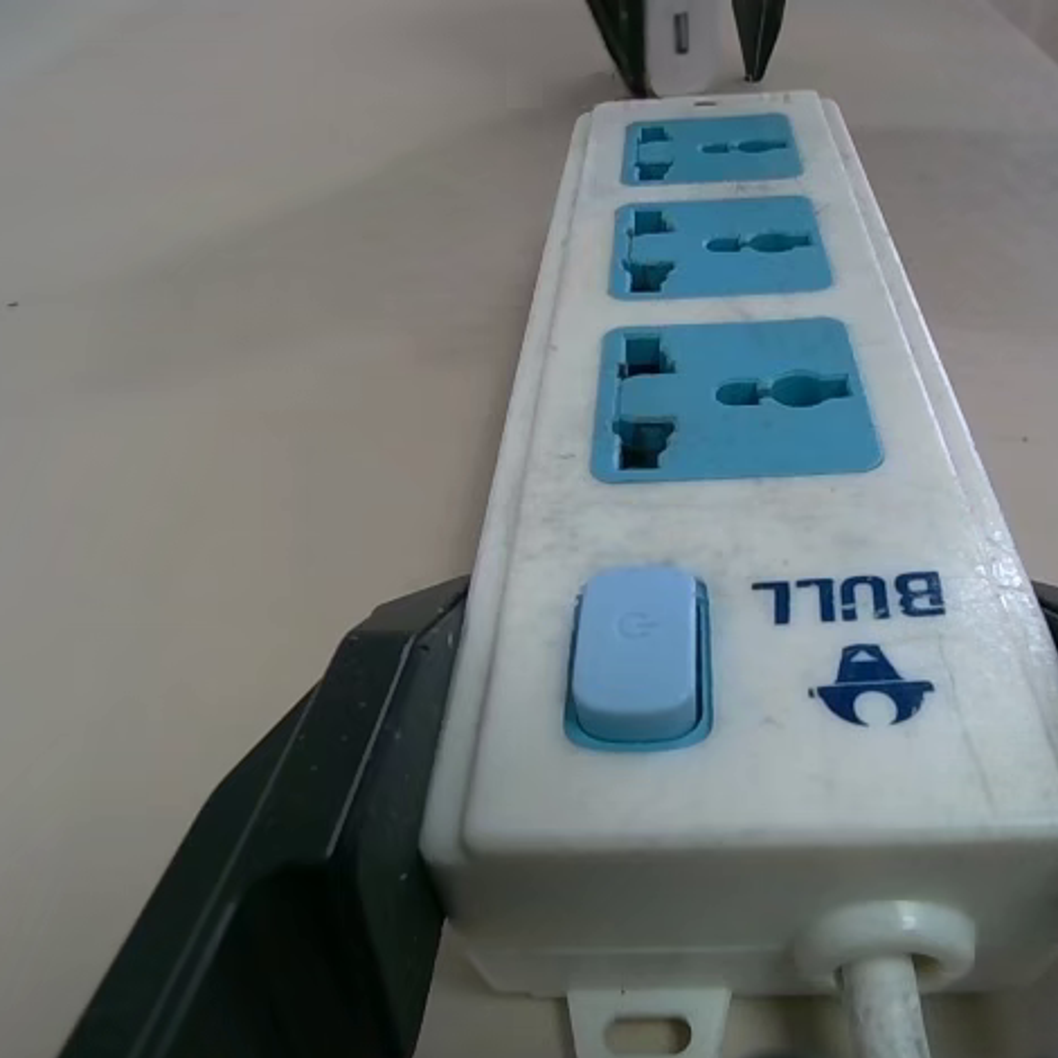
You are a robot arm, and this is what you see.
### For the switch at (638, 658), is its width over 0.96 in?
No

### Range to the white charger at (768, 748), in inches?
I'd estimate 2.9 in.

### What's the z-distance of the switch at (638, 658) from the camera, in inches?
Its depth is about 3.0 in.

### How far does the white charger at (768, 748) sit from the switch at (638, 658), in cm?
Straight line: 1.3 cm.

